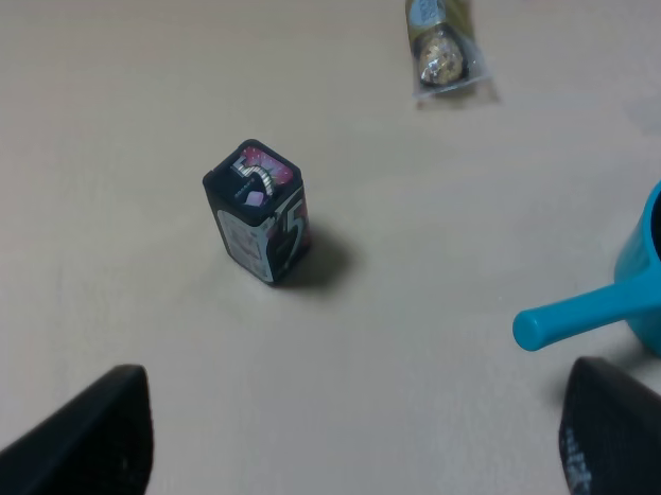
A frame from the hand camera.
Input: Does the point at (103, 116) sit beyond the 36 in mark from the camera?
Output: Nope
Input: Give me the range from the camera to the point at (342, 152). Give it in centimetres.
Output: Estimated at 44.4 cm.
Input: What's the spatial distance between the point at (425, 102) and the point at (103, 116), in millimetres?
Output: About 232 mm, straight-line.
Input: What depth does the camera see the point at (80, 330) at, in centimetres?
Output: I'd say 38.1 cm.
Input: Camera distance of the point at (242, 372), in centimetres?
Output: Looks like 36.5 cm.
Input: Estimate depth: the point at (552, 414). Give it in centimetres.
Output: Its depth is about 34.9 cm.
